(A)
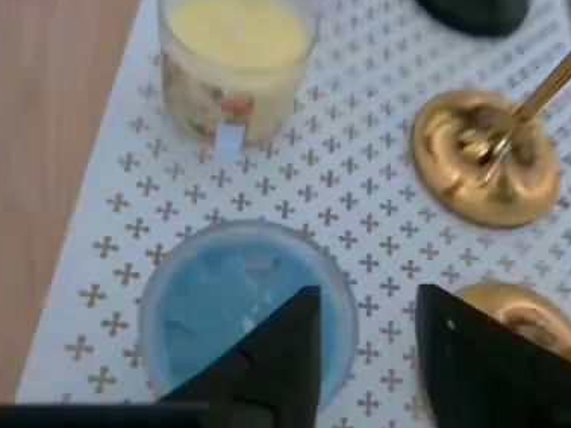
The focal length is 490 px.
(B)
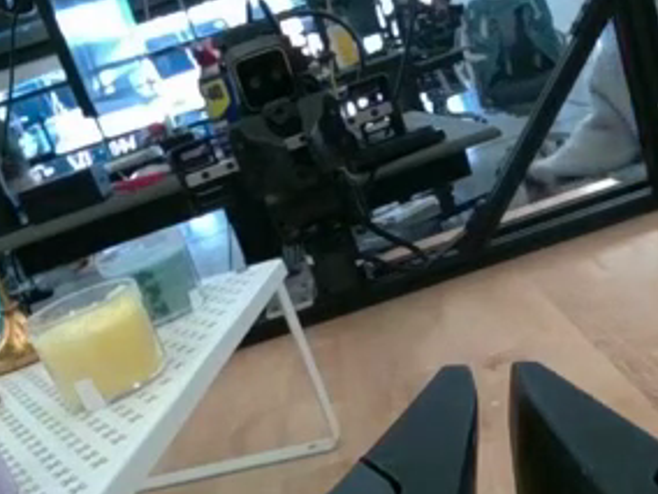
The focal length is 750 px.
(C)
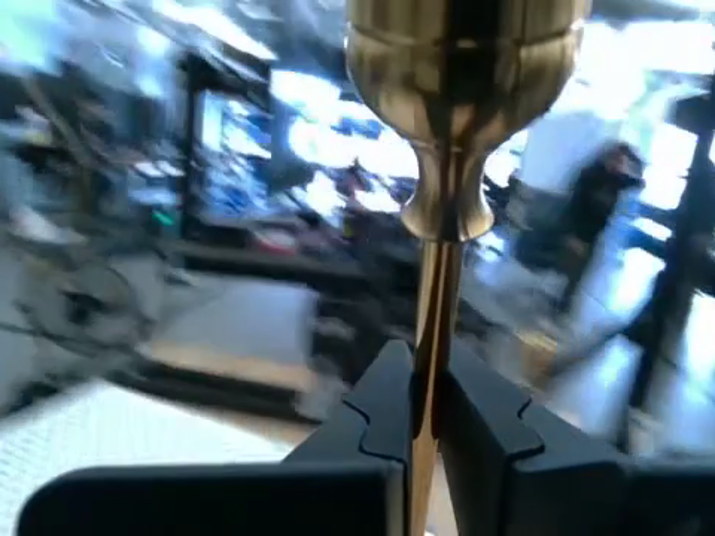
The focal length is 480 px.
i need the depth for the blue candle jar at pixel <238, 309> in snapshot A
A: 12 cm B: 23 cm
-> A
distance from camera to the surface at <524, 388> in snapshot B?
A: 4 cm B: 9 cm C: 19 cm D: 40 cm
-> B
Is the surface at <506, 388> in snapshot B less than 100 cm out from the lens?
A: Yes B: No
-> A
